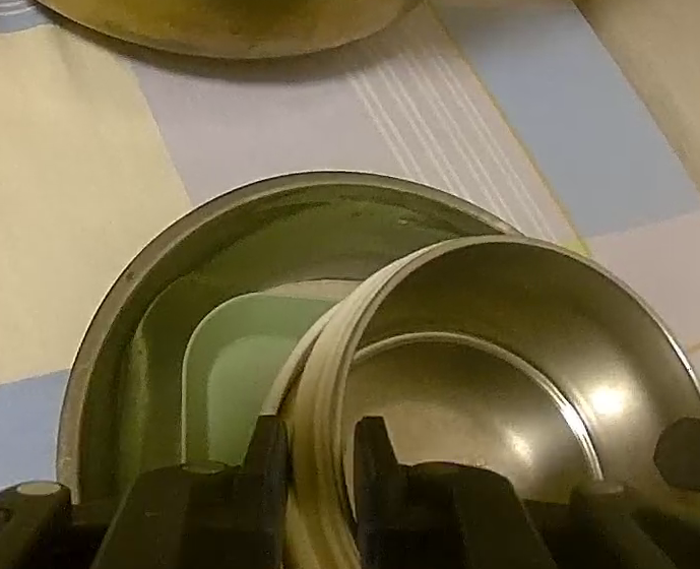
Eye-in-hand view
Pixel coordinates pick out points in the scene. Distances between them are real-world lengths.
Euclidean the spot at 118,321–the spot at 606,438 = 5.7 in
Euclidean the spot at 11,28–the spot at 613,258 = 11.7 in
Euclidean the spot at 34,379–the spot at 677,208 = 13.5 in
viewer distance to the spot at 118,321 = 8.4 in
